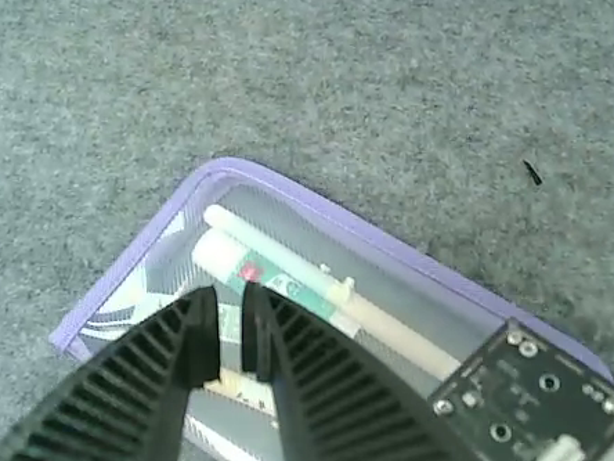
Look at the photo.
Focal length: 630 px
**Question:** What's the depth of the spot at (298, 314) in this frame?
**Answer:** 121 mm.

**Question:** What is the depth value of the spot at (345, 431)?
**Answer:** 94 mm.

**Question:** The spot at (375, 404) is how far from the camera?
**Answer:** 99 mm.

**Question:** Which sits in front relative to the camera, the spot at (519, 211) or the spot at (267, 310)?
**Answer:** The spot at (267, 310).

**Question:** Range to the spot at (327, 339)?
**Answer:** 113 mm.

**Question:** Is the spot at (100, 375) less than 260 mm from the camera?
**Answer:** Yes.

